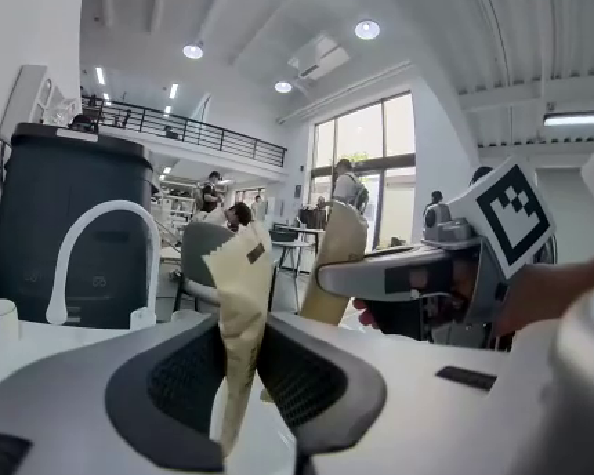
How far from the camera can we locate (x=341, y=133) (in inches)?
230.28

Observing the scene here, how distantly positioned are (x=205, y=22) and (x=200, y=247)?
5.844 m

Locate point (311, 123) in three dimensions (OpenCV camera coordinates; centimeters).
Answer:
(61.4, -365.2, 630.7)

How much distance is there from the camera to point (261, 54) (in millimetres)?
4360

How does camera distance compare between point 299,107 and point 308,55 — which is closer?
point 308,55

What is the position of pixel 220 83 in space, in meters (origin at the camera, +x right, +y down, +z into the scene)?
(-2.026, -4.543, 4.845)

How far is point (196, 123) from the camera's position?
16.549 feet

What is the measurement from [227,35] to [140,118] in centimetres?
330.4

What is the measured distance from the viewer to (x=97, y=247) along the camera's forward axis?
464 mm

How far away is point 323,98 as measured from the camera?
17.491 feet

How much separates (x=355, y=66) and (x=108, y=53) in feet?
21.651

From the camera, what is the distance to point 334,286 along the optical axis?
0.186 m

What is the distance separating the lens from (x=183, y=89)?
14.521 ft

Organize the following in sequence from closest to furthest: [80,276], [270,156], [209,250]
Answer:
1. [80,276]
2. [209,250]
3. [270,156]

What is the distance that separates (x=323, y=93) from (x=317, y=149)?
176.6 centimetres

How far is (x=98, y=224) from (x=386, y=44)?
634.7 centimetres

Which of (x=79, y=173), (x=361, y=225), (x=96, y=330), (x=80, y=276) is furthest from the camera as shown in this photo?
(x=80, y=276)

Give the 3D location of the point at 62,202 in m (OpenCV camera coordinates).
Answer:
(-0.674, -0.085, 0.362)

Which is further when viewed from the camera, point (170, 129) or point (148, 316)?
point (170, 129)

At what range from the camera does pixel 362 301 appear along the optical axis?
206 mm

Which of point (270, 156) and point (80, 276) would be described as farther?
point (270, 156)

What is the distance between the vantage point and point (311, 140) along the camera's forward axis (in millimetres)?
6427

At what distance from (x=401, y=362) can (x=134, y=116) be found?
671.9 centimetres
